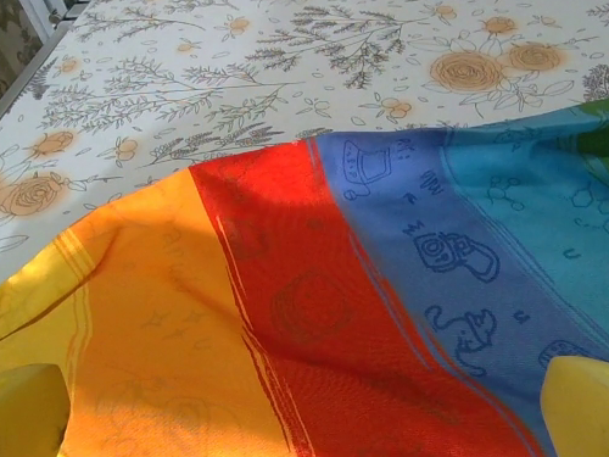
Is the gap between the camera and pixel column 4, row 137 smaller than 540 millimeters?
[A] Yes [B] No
A
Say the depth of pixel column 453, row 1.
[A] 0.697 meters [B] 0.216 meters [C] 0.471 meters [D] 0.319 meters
D
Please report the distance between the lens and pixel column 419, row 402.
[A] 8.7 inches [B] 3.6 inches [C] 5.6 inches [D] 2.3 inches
C
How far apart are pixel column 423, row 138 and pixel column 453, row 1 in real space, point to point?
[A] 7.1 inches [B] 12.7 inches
A
